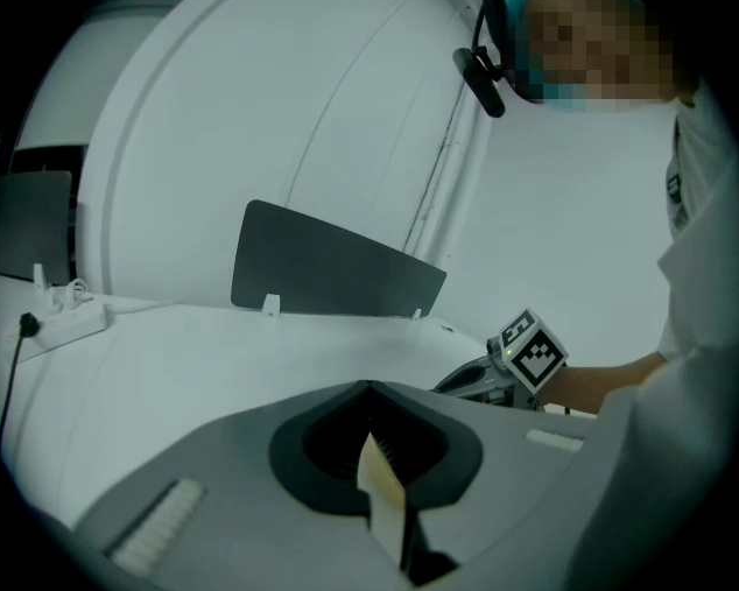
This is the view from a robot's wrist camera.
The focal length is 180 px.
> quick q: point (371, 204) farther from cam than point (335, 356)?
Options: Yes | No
Yes
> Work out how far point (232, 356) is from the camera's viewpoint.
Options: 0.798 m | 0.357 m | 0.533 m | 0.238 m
0.238 m
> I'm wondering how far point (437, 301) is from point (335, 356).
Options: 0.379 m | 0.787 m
0.787 m
